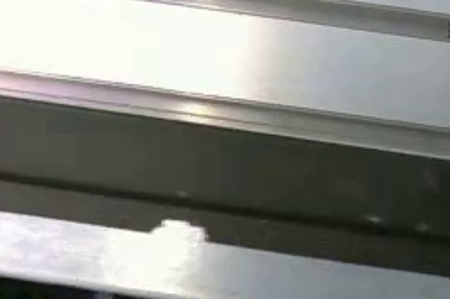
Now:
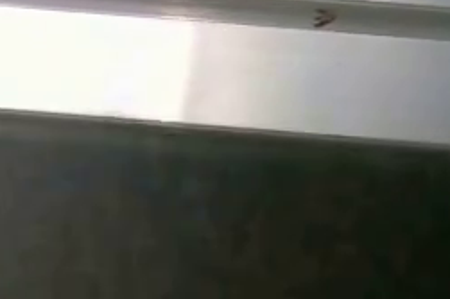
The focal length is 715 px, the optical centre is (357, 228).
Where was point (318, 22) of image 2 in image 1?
[449, 34]
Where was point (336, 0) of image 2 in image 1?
out of view
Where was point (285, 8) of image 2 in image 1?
[421, 21]
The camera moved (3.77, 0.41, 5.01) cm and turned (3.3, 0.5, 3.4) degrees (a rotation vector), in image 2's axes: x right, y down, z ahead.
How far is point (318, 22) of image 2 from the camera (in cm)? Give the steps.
In image 1: (449, 34)
Lens distortion: small
Corrected for the turn = (449, 34) rotated by (-3.3, -0.5, -3.4) degrees = (431, 73)
Shift in x = 431 - 318 = 113 px
Pixels from centre = 431 - 357 = 74 px
Depth = (focal length * move right - pixels from centre * move ahead) / shift = (715 * 3.77 - 74 * 5.01) / 113 = (2695.55 - 370.74) / 113 = 2324.81 / 113 = 20.6 cm
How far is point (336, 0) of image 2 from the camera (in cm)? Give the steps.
In image 1: out of view, so can't triangulate
Estimated depth ≈ 20.6 cm
